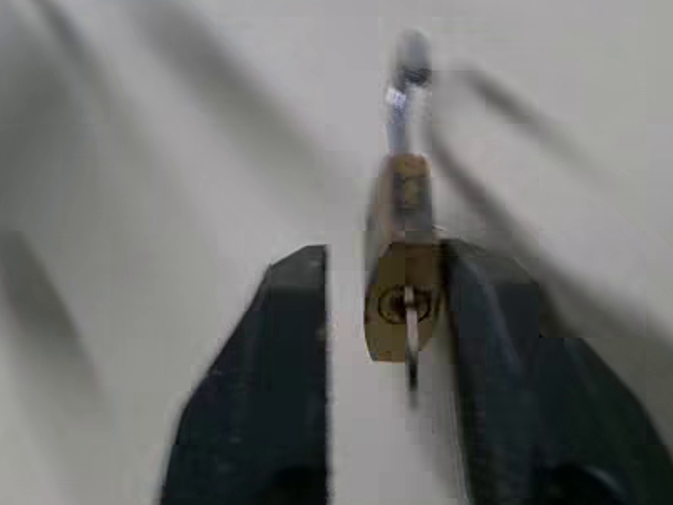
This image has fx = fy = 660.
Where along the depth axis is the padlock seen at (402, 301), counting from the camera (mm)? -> 97
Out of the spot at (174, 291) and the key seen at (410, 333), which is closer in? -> key seen at (410, 333)
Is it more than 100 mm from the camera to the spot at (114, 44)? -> yep
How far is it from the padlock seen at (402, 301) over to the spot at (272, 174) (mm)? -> 59
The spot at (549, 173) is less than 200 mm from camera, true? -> yep
